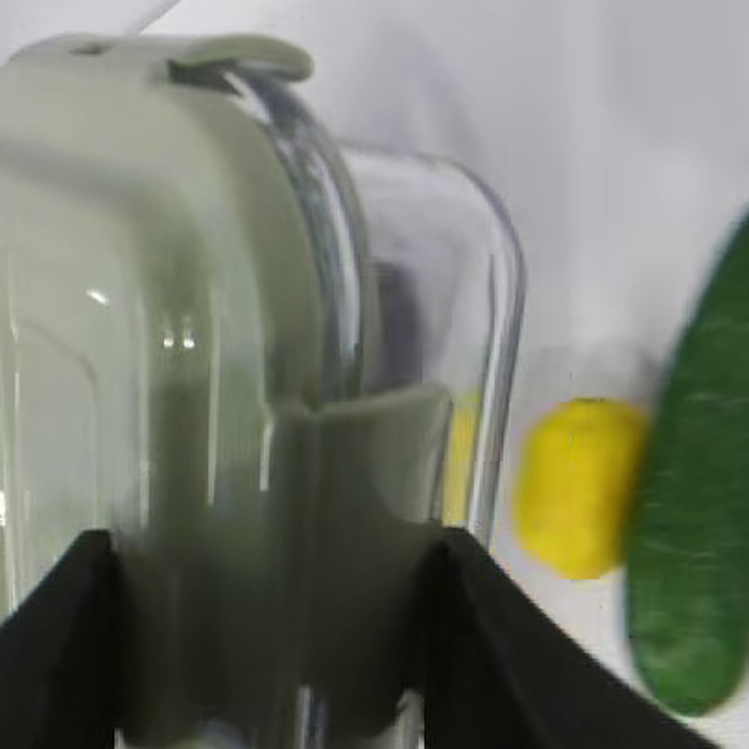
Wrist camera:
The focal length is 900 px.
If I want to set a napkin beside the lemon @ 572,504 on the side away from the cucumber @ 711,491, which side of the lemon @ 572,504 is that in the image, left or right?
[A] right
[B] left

B

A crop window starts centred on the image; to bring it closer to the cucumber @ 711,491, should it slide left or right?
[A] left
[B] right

B

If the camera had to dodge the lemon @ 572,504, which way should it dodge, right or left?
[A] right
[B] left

B

